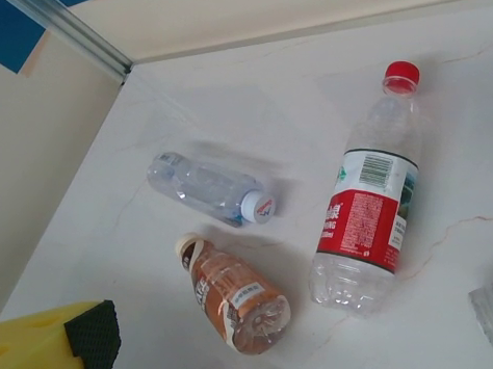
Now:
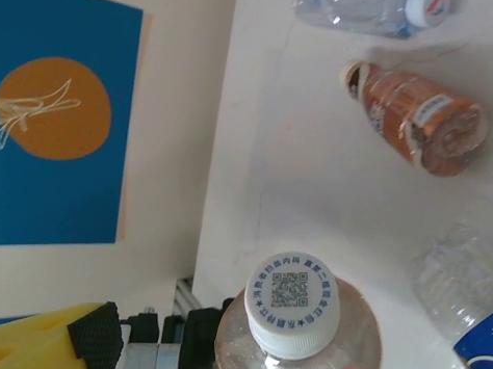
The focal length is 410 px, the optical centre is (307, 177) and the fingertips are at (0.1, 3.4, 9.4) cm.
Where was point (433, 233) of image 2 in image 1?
out of view
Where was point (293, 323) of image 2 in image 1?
out of view
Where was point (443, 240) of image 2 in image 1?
out of view
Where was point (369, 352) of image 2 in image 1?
out of view
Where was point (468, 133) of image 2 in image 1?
[273, 318]
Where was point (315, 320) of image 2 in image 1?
out of view
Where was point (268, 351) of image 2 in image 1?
out of view
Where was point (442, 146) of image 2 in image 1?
[252, 326]
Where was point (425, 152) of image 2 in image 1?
[237, 331]
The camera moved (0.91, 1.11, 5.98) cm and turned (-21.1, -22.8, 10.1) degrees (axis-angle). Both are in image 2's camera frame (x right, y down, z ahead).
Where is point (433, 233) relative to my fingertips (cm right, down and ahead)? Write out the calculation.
Same point in image 1: out of view, so can't triangulate
Depth: about 33.5 cm
Right of the camera = (x - centre x) * depth / focal length = (433 - 307) * 33.5 / 410 = 10.3 cm
Down from the camera = (y - centre y) * depth / focal length = (233 - 177) * 33.5 / 410 = 4.6 cm
Offset = (right, down, depth) - fingertips = (10.3, 4.6, 33.5) - (0.1, 3.4, 9.4) = (10.2, 1.2, 24.1) cm
Between the fingers? no
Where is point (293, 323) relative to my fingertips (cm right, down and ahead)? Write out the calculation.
Same point in image 1: out of view, so can't triangulate
Depth: about 12.1 cm
Right of the camera = (x - centre x) * depth / focal length = (293 - 307) * 12.1 / 410 = -0.4 cm
Down from the camera = (y - centre y) * depth / focal length = (323 - 177) * 12.1 / 410 = 4.3 cm
Offset = (right, down, depth) - fingertips = (-0.4, 4.3, 12.1) - (0.1, 3.4, 9.4) = (-0.5, 0.9, 2.7) cm
Between the fingers? no
